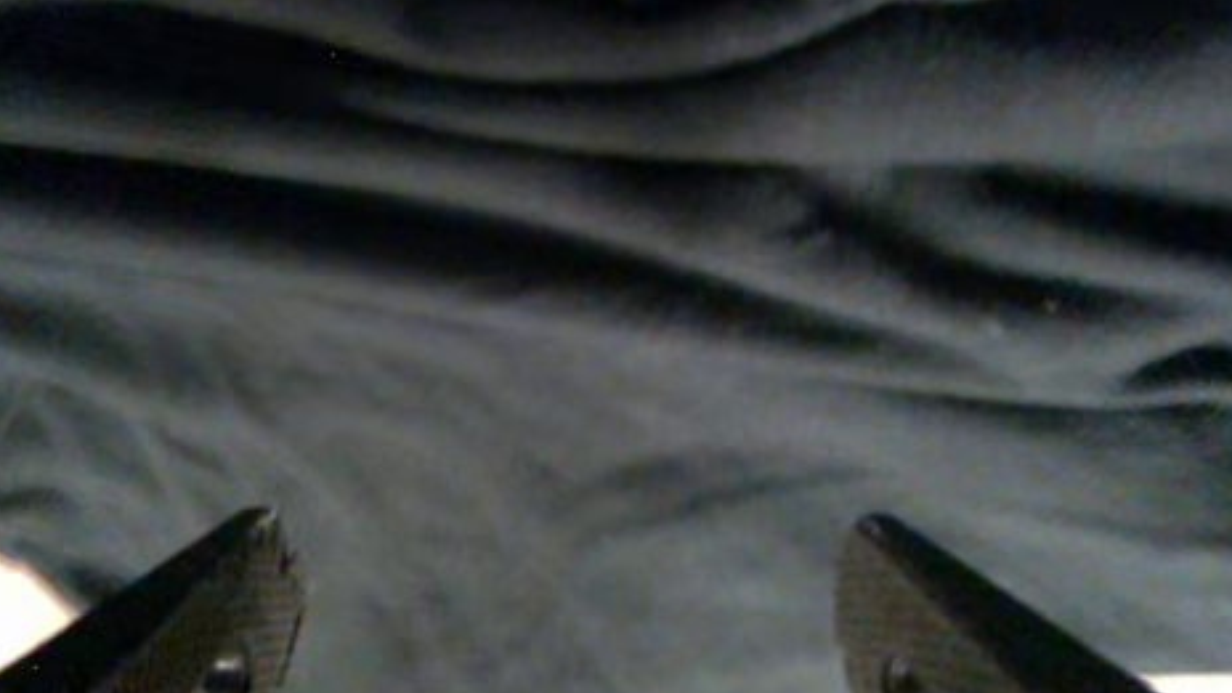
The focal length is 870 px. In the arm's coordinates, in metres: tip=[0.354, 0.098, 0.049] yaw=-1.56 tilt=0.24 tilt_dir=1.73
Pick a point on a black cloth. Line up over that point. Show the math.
Black cloth: at (588, 173)
Going straight down, the gripper lands at: (648, 301)
Error right in the image ≈ -0.011 m
Error up in the image ≈ 0.022 m
Image right, in the arm's axes = (cos(yaw), sin(yaw)) = (cos(-1.56), sin(-1.56)) = (0.011, -1.000)
Image up, in the arm's axes = (-sin(yaw), cos(yaw)) = (1.000, 0.011)
Move = error right × image right + error up × image up = -0.011 × (0.011, -1.000) + 0.022 × (1.000, 0.011) = (0.022, 0.011) m
Goal = tip + move = (0.354, 0.098) + (0.022, 0.011) = (0.376, 0.109) m
Length of the move = √(0.022² + 0.011²) = 0.025 m
Lined up to begin with (within 0.02 m)? 0.025 ≥ 0.02, so no
